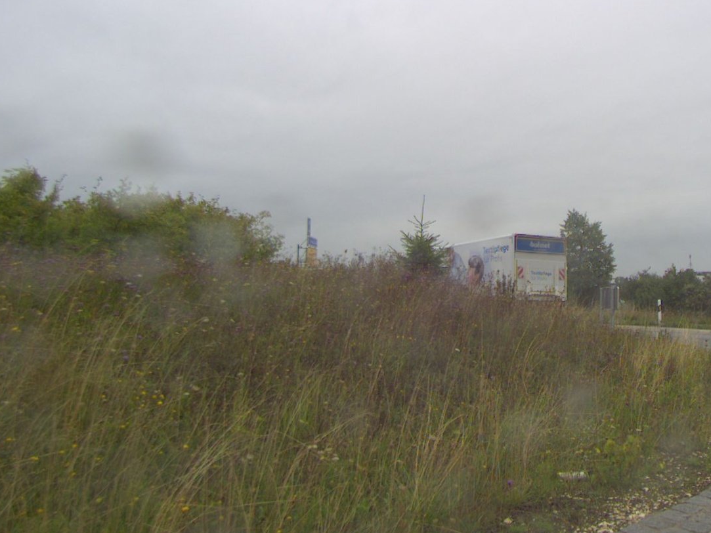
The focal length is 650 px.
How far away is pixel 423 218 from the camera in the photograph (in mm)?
12292

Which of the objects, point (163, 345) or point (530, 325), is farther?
point (530, 325)

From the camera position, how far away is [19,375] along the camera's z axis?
498cm

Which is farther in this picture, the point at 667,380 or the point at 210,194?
the point at 210,194

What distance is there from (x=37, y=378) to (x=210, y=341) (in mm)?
1516

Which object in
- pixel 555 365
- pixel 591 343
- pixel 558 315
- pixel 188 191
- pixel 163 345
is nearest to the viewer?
pixel 163 345

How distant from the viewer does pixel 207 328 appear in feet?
21.4

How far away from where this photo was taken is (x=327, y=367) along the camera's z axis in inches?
216

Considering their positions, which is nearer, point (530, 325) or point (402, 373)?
point (402, 373)

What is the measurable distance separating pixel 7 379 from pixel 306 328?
2472 mm

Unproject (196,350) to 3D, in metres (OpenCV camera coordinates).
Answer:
(-1.44, 0.74, 6.29)

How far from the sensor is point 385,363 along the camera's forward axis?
6747mm

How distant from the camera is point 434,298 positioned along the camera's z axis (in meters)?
8.62

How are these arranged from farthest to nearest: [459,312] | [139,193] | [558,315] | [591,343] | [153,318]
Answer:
1. [139,193]
2. [558,315]
3. [591,343]
4. [459,312]
5. [153,318]

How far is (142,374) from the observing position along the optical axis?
5.57 m

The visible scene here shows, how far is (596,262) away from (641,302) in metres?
3.56

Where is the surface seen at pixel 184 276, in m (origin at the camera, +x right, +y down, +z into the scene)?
(-1.92, 0.10, 7.82)

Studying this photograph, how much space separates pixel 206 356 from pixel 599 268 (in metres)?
36.1

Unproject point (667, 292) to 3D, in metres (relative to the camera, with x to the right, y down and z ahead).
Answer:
(17.02, 1.37, 33.18)

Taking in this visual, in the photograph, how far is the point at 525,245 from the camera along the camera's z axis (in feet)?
79.7

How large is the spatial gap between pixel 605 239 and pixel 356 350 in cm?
3297

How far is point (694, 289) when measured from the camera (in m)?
31.5

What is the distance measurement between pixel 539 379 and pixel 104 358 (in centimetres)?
452
